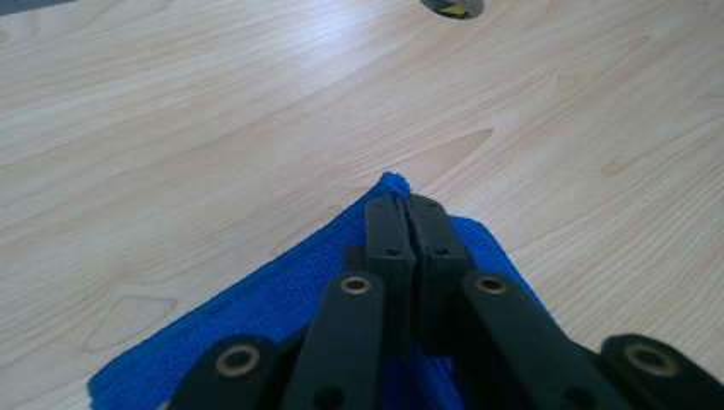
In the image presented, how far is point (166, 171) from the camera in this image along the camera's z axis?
0.531 ft

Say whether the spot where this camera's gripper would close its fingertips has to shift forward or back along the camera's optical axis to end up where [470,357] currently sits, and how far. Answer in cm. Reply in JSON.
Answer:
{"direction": "back", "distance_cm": 4.3}

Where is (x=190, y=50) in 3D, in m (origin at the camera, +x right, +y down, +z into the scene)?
(-0.093, -0.084, 0.199)

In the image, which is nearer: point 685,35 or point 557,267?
point 557,267

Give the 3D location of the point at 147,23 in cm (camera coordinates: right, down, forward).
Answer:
(-12.0, -10.2, 20.5)

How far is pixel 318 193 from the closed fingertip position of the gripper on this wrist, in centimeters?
6.2

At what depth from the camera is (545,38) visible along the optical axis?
251 millimetres

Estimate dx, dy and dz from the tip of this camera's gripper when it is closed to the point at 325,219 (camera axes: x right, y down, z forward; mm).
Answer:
(-26, -1, 48)

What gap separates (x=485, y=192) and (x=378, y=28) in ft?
0.41

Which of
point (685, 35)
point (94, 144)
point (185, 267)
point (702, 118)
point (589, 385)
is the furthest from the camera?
point (685, 35)

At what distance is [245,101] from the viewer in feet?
0.61

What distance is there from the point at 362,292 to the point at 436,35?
0.697ft

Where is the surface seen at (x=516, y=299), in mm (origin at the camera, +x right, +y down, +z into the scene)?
(28, 17, 67)

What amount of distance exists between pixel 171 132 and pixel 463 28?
19.0 cm

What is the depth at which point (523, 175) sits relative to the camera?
0.19 meters

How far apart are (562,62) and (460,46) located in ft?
0.23

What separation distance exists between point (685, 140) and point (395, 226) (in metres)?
0.23

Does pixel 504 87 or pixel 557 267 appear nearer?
pixel 557 267

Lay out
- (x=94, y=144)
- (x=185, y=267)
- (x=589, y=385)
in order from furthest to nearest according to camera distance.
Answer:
(x=94, y=144) → (x=185, y=267) → (x=589, y=385)

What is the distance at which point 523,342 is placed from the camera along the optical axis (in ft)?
0.18

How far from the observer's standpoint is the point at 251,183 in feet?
0.54

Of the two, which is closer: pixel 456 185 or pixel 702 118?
pixel 456 185

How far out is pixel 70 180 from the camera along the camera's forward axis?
0.505 feet

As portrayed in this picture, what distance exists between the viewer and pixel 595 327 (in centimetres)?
15.4

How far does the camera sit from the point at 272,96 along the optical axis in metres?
0.19

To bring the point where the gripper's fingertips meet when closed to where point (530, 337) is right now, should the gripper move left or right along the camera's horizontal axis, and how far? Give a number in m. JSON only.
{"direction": "right", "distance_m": 0.016}

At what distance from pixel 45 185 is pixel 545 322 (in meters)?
0.19
